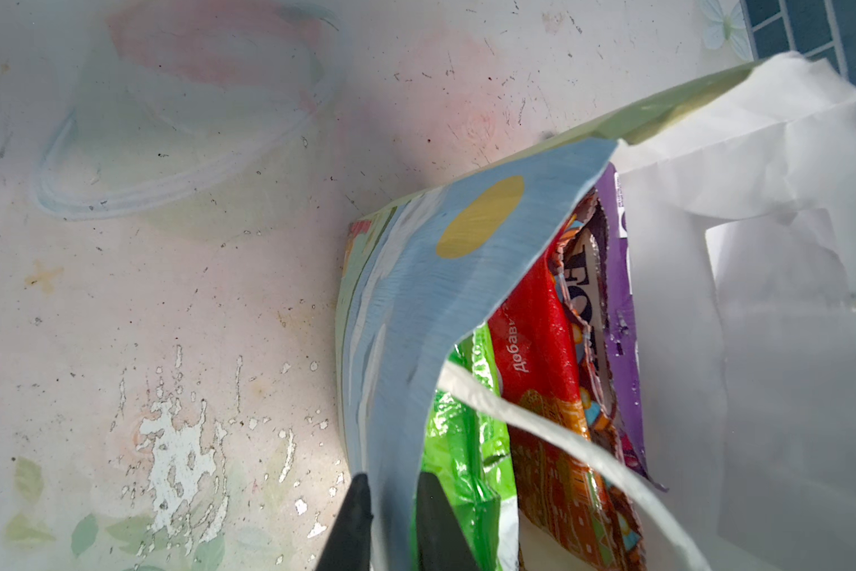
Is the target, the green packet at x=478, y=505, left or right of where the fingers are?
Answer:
right
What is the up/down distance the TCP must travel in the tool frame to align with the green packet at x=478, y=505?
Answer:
down by 57 millimeters
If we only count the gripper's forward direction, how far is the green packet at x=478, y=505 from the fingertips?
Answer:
30 millimeters
